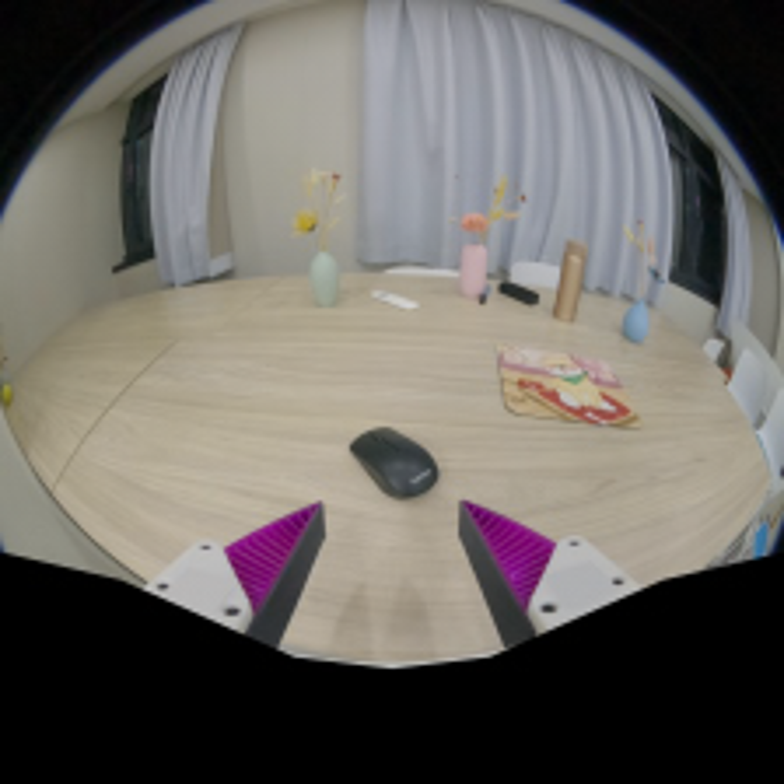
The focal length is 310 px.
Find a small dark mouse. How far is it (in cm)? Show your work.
Pixel: (397, 463)
Edge pixels: (376, 480), (414, 443)
Apparent span = √((414 - 376)² + (480 - 443)²) = 53 px
Actual span ≈ 5.5 cm
Distance from the camera = focal length · actual span / apparent span = 310 · 5.5 / 53 = 32.2 cm
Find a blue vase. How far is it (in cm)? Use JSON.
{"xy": [635, 323], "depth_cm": 59.6}
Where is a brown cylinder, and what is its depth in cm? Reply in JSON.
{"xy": [572, 267], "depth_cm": 61.1}
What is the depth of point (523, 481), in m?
0.316
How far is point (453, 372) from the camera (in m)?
0.493
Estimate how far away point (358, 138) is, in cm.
97.4
